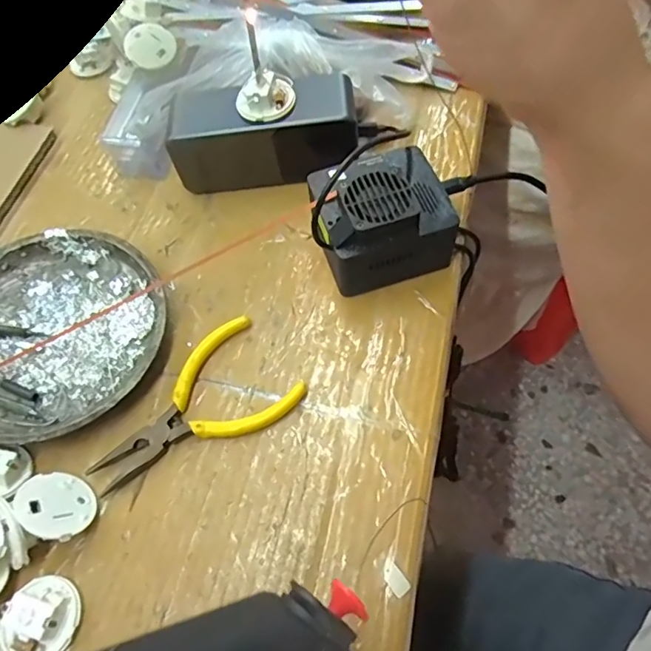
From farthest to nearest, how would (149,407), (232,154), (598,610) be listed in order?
(598,610)
(232,154)
(149,407)

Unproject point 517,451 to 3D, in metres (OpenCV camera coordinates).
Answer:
(0.382, 0.251, 1.032)

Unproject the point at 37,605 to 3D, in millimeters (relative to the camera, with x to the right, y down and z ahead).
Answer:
(-139, 135, 250)

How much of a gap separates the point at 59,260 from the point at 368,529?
271 millimetres

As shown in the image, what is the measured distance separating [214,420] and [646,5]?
59.9 cm

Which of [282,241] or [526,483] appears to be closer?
[282,241]

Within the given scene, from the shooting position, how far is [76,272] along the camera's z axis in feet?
1.172

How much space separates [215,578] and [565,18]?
281mm

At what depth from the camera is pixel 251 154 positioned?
359mm

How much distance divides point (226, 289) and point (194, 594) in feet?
0.593

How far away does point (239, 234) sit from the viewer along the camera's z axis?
0.367 m

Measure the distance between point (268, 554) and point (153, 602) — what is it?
0.200 feet

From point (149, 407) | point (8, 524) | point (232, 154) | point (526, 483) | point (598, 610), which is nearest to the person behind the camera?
point (8, 524)

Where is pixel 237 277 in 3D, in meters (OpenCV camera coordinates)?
(-0.060, -0.033, 0.350)

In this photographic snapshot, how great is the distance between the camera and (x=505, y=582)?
0.424 meters

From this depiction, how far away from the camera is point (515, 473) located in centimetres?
101.2

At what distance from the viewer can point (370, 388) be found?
0.304 metres

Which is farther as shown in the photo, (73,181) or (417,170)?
(73,181)

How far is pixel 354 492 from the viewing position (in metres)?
0.278

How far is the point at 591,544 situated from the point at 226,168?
94.6cm

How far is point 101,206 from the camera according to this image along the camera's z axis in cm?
39.0

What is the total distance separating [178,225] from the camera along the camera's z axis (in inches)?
14.85

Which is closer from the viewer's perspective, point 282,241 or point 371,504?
point 371,504
